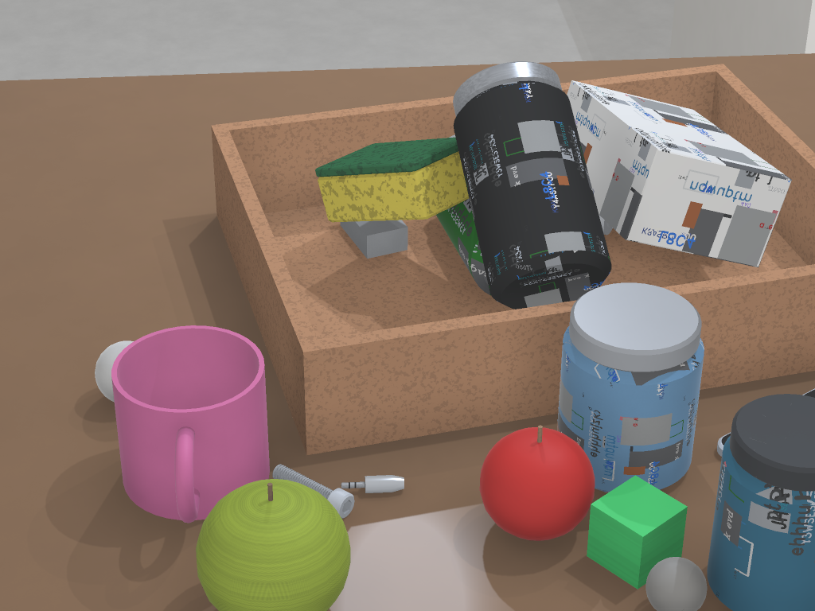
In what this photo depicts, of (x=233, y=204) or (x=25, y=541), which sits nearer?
(x=25, y=541)

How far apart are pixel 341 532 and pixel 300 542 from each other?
0.098 ft

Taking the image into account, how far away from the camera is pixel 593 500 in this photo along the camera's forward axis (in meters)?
0.997

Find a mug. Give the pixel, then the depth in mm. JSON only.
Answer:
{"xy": [195, 441], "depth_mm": 951}

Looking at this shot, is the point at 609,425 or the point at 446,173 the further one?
the point at 446,173

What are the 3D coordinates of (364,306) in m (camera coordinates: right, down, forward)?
(-0.029, 0.001, 1.166)

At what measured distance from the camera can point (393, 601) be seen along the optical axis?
0.925 metres

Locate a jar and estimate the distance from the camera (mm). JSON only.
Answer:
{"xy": [528, 186], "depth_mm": 1058}

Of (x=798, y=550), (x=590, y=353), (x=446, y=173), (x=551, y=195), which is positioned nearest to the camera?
(x=798, y=550)

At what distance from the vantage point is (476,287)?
118.7cm

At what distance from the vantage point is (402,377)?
102.1 cm

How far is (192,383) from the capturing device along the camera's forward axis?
103.1 cm

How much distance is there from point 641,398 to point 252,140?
1.340 ft

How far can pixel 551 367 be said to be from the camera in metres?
1.048

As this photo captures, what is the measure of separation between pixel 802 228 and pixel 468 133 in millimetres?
273

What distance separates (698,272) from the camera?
1205 millimetres

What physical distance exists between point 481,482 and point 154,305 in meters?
0.320

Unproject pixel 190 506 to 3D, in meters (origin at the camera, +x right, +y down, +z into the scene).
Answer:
(-0.117, 0.109, 0.930)

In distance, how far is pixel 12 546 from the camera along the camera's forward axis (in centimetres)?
96.2
